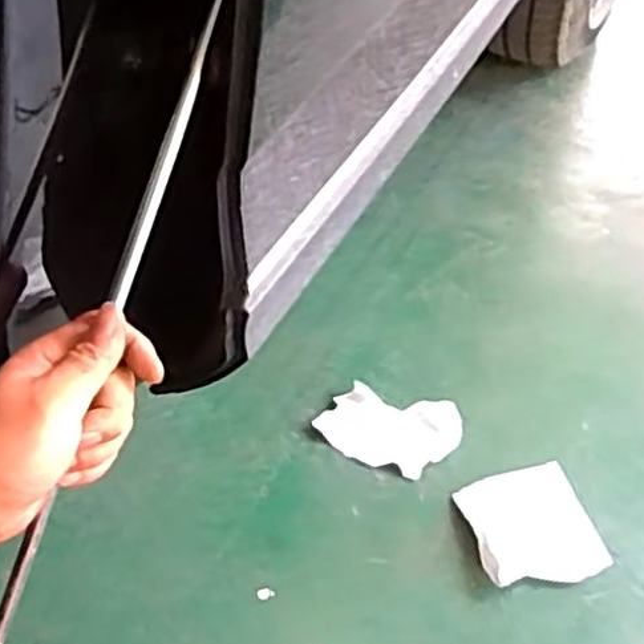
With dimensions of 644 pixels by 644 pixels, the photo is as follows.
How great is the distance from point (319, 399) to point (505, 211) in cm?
49.3

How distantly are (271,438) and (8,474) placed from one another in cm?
62.9

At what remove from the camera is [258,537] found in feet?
3.191

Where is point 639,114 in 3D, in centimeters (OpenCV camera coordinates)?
(55.5, -36.3, 161.7)

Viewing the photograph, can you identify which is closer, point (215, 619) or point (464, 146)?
point (215, 619)

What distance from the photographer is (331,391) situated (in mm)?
1112

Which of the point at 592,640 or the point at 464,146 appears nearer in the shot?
the point at 592,640

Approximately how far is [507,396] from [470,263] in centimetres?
24.7

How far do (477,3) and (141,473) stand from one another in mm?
601

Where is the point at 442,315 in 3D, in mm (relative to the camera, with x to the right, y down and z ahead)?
(163, -8, 1229)

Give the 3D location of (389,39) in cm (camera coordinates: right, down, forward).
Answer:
(4.7, -20.3, 64.9)

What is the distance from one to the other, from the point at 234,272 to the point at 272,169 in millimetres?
68

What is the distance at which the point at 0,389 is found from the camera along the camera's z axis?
0.450 m

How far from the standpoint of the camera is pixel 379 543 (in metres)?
0.982

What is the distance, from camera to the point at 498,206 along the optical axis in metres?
1.407

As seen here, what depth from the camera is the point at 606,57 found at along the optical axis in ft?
5.647

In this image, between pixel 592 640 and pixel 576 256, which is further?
pixel 576 256

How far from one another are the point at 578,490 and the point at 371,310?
362 mm

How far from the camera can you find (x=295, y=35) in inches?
19.17

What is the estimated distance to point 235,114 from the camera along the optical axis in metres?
0.490

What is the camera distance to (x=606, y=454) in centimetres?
108.9
